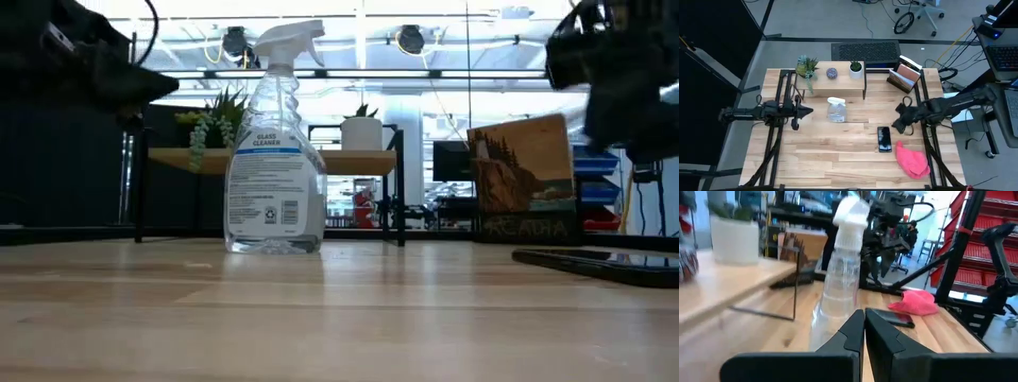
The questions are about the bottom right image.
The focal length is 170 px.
1. what is distance of the cloth at (915, 301) to the camera
A: 259 centimeters
B: 61 centimeters
C: 29 centimeters
D: 125 centimeters
B
2. What's the biggest dimension of the cloth at (915, 301)?
A: 8 centimeters
B: 16 centimeters
B
3. The phone at (891, 317) or the bottle at (843, 270), which one's closer?
A: the phone
B: the bottle
B
